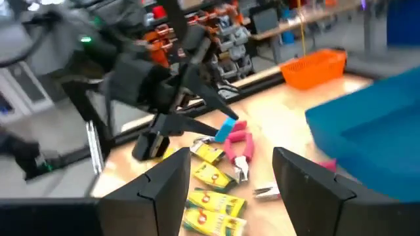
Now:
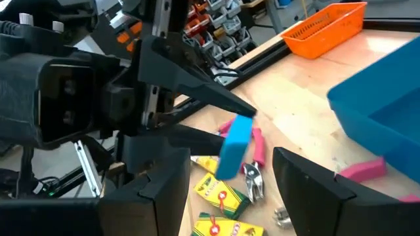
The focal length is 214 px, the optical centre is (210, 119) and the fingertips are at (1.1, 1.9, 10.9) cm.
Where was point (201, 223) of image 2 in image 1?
[196, 194]
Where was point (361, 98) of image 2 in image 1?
[330, 119]
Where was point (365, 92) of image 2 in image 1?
[334, 116]
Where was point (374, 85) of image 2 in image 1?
[341, 112]
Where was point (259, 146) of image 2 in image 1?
[249, 146]
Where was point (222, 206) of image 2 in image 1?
[214, 184]
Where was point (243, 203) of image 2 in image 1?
[231, 183]
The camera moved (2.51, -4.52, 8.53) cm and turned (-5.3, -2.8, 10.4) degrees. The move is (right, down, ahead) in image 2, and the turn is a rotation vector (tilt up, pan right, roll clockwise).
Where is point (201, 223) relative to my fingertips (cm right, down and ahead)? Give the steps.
Same point in image 1: (196, 194)
Lens distortion: small
Corrected for the turn = (196, 194) rotated by (5.3, 2.8, -10.4) degrees = (218, 173)
Disparity in y = 173 - 223 = -50 px
Pixels from centre = 173 - 119 = 54 px
Depth = (focal length * move down - pixels from centre * move ahead) / disparity = (214 * (-4.52) - 54 * 8.53) / (-50) = (-967.28 - 460.62) / (-50) = -1427.9 / (-50) = 28.6 cm
Right of the camera: about -1.2 cm
Down from the camera: about 14.1 cm
From the fingertips = (right, down, depth) - fingertips = (-1.2, 14.1, 28.6) - (1.1, 1.9, 10.9) = (-2.3, 12.2, 17.7) cm
Between the fingers? no
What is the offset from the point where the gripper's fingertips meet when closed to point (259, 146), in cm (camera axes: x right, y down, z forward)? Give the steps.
Same point in image 1: (249, 146)
Lens distortion: small
Corrected for the turn = (249, 146) rotated by (5.3, 2.8, -10.4) degrees = (262, 118)
Disparity in y = 118 - 146 = -28 px
Pixels from centre = 118 - 119 = -1 px
Depth = (focal length * move down - pixels from centre * move ahead) / disparity = (214 * (-4.52) - (-1) * 8.53) / (-28) = (-967.28 - (-8.53)) / (-28) = -958.75 / (-28) = 34.2 cm
Right of the camera = (x - centre x) * depth / focal length = (259 - 210) * 34.2 / 214 = 7.8 cm
Down from the camera = (y - centre y) * depth / focal length = (146 - 119) * 34.2 / 214 = 4.3 cm
From the fingertips = (right, down, depth) - fingertips = (7.8, 4.3, 34.2) - (1.1, 1.9, 10.9) = (6.7, 2.4, 23.3) cm
Between the fingers? no
